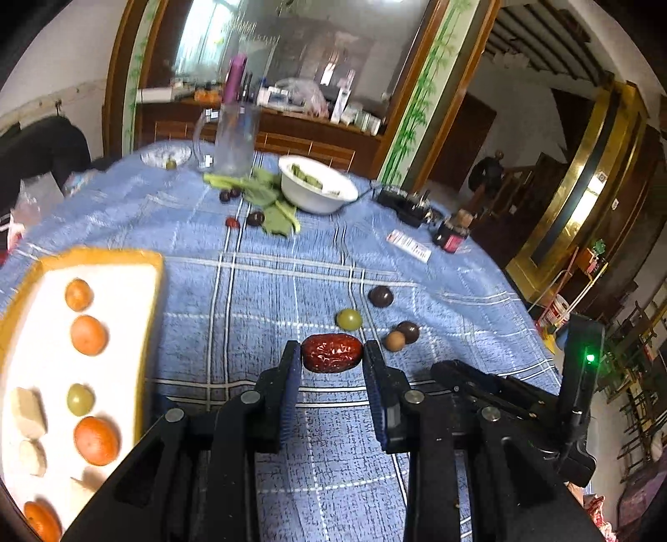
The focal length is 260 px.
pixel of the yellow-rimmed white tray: 156,292
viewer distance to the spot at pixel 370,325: 280mm
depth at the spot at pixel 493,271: 458mm
